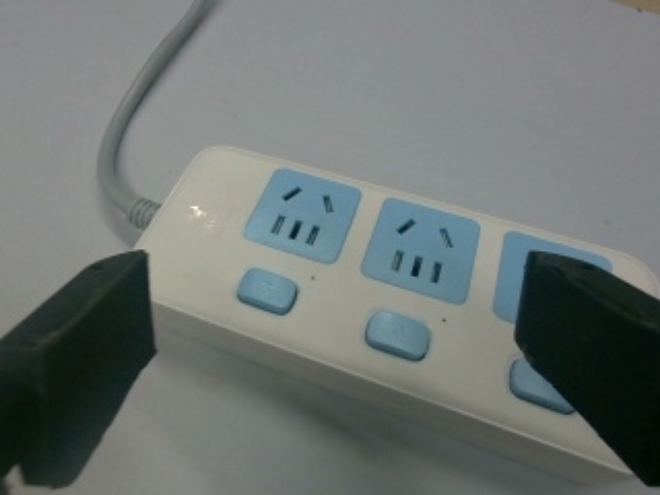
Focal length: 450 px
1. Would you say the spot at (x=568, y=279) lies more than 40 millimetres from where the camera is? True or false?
true
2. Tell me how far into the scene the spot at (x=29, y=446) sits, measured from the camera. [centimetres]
It's about 6 centimetres away.
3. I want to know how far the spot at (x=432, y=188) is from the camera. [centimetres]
20 centimetres.
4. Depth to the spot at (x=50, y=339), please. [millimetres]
It's about 60 millimetres away.
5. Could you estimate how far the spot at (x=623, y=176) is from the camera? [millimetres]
Somewhere near 212 millimetres.
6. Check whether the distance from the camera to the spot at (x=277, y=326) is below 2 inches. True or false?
false
